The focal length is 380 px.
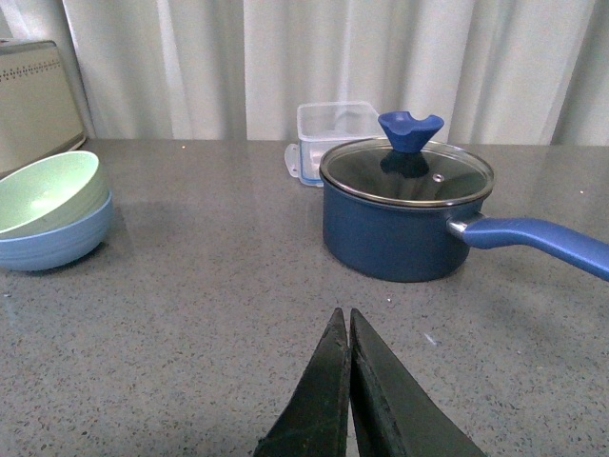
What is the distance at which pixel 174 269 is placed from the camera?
378mm

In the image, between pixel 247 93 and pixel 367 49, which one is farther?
pixel 247 93

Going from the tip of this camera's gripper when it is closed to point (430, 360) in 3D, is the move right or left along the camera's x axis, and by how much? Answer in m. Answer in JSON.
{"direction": "right", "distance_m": 0.086}

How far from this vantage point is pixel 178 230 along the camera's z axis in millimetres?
445

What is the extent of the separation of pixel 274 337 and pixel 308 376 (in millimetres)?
235

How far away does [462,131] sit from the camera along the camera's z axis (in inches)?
29.31

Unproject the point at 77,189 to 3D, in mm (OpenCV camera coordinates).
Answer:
(-208, -40, 345)

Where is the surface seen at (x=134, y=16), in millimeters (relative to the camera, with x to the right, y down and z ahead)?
(-293, -372, 644)

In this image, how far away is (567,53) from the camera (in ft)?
2.104

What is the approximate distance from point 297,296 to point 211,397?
0.387ft

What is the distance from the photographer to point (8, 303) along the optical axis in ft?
1.101

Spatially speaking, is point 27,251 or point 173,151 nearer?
point 27,251

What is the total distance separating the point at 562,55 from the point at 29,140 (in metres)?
0.882

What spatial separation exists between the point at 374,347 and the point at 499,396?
22.6 cm

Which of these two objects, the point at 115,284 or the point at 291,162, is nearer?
the point at 115,284

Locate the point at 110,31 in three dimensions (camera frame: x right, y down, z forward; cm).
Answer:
(-33.5, -34.7, 64.7)

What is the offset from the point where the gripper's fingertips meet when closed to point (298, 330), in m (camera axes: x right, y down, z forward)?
(-0.013, 0.057, 0.207)

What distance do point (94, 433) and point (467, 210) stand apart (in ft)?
1.045

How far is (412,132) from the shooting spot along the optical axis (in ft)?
1.103

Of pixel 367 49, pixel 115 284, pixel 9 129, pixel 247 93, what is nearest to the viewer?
pixel 115 284

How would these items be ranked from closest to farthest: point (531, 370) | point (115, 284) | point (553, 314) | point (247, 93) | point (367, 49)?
point (531, 370) → point (553, 314) → point (115, 284) → point (367, 49) → point (247, 93)

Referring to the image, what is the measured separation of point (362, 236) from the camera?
0.347 meters

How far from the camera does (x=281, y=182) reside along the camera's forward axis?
56.5cm

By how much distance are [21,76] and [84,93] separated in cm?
14.7

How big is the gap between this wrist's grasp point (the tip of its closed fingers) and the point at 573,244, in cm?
22.0

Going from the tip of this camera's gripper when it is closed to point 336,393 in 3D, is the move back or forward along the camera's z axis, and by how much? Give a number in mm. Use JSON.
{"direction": "back", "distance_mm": 31}

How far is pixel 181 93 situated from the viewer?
0.698 meters
